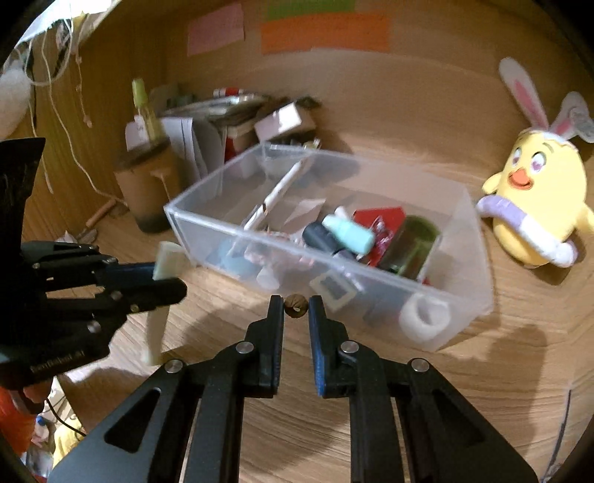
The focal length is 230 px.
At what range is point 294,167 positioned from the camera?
24.9cm

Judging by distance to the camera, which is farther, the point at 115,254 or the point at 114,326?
the point at 115,254

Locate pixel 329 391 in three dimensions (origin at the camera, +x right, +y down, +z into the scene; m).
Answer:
(0.012, 0.049, 0.066)

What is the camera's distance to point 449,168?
0.949ft

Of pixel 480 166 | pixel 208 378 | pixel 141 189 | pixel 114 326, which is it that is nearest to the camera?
pixel 208 378

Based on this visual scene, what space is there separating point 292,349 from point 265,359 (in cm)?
9.8

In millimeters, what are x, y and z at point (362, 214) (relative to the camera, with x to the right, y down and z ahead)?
(73, -33, 232)

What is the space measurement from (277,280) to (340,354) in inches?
4.02

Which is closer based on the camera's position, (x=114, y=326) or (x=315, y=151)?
(x=114, y=326)

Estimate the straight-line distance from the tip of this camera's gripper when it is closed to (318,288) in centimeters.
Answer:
3.1

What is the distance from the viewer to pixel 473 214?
0.499ft

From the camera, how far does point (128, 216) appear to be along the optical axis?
0.331 meters

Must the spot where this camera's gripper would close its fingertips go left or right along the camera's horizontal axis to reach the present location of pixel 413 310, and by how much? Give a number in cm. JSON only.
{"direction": "right", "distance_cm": 7.2}

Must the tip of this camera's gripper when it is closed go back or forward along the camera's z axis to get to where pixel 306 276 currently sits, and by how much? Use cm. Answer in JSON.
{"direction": "forward", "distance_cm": 2.2}

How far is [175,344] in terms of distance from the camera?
0.551 ft

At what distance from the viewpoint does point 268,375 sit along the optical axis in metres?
0.070

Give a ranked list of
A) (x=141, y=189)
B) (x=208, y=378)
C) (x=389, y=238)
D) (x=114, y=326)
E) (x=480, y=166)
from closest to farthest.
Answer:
1. (x=208, y=378)
2. (x=114, y=326)
3. (x=389, y=238)
4. (x=141, y=189)
5. (x=480, y=166)

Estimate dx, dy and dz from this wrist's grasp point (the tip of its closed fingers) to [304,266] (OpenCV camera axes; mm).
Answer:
(6, -24, 13)

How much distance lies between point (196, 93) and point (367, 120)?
353mm

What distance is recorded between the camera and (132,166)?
0.688ft

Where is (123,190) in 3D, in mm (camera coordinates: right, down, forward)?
(-223, -74, 234)

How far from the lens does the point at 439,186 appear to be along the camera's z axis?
0.674 ft

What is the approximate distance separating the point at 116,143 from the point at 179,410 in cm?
49.2

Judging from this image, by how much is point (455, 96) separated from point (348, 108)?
0.172 meters

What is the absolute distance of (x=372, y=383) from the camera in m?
0.060

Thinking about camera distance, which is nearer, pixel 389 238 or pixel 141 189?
pixel 389 238

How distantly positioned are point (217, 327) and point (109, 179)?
39.9 centimetres
